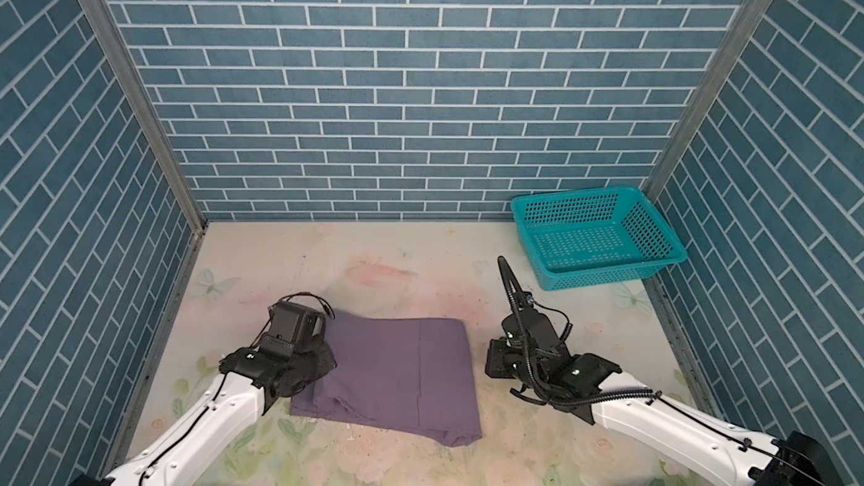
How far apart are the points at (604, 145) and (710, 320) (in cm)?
45.3
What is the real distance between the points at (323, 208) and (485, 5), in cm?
62.8
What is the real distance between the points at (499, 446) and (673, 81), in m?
0.836
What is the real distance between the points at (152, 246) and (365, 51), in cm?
64.6
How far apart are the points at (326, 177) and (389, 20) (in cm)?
41.7
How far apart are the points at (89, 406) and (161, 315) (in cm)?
29.5
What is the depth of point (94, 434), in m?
0.848
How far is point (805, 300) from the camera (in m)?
0.743
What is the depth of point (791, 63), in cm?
78.6
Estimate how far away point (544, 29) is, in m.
0.881
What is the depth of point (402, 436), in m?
0.873
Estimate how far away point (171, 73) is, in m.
0.945
